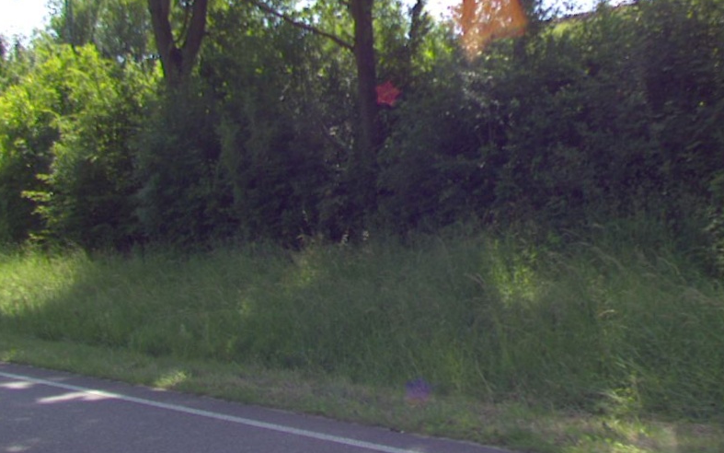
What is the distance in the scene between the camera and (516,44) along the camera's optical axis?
15641 millimetres

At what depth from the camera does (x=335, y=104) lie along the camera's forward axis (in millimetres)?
22441

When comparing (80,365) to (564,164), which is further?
(564,164)

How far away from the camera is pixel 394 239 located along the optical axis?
1466 centimetres

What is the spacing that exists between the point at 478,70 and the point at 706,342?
7.21 metres

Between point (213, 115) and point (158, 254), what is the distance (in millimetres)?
3559

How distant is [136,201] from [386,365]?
43.4ft

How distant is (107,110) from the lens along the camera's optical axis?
82.8ft

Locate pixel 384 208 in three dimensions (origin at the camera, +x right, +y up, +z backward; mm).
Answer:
(446, 330, -17462)

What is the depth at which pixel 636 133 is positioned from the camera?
13.9 metres

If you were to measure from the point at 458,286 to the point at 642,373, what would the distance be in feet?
14.0

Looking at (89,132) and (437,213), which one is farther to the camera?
(89,132)

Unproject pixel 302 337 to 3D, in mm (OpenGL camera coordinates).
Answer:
(-799, -1461, -12477)

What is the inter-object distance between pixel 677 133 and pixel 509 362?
5.40 m

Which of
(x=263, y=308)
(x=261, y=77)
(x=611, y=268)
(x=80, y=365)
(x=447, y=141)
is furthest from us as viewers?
(x=261, y=77)

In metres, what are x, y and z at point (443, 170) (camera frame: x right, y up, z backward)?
(1.51, 0.99, -16.68)

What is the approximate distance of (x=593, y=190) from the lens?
1343cm

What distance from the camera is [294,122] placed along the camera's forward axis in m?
20.1

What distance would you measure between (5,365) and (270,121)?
11209 mm

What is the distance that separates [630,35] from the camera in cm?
1463

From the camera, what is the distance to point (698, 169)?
42.1 ft

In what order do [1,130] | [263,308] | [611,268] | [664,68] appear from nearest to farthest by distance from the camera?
[611,268] → [664,68] → [263,308] → [1,130]

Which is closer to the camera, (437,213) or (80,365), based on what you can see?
(80,365)
